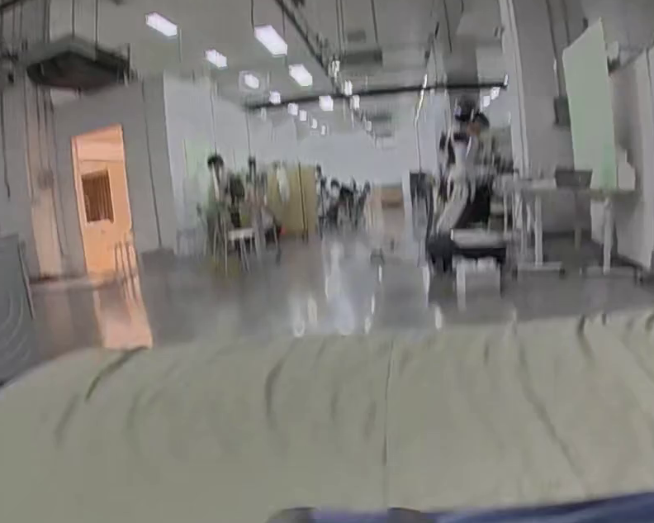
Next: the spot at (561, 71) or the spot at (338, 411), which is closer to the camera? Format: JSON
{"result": "spot at (338, 411)"}
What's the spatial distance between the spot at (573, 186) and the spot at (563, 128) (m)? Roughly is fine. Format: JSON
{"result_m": 2.2}
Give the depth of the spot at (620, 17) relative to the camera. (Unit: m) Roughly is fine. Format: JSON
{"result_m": 5.3}
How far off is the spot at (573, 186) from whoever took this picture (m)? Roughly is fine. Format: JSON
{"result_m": 3.6}
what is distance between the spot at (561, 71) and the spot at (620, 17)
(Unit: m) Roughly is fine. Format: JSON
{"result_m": 1.6}
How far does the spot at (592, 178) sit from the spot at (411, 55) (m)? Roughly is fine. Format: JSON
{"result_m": 4.6}
